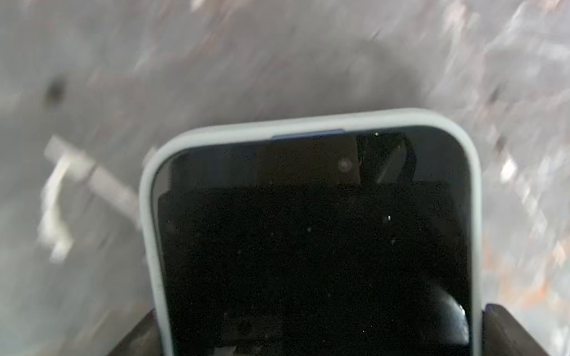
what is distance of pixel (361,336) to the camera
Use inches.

3.6 inches

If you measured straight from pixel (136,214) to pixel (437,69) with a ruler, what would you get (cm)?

8.3 centimeters

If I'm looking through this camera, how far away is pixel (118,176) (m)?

0.095 meters

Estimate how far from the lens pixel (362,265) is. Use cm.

8.7 centimeters

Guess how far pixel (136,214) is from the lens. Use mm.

97 millimeters

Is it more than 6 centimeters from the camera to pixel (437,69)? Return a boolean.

true

